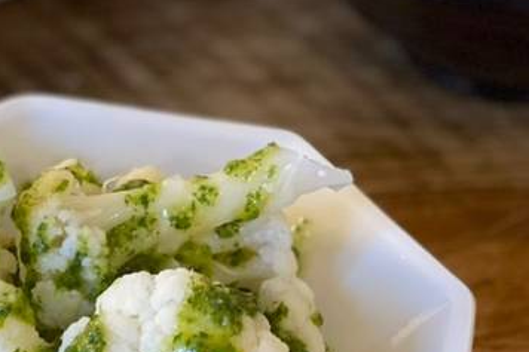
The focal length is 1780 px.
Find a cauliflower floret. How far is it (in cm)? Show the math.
Position in the image: (153, 225)
Edge pixels: (23, 254), (349, 180)
Size in pixels = sqrt((349 - 23)**2 + (254 - 180)**2) = 334 px
Physical size ~ 6.2 cm
Depth = focal length * physical size / size in pixels = 1780 * 6.2 / 334 = 33.0 cm
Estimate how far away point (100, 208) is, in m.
0.329
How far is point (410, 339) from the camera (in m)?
0.340
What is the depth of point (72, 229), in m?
0.323
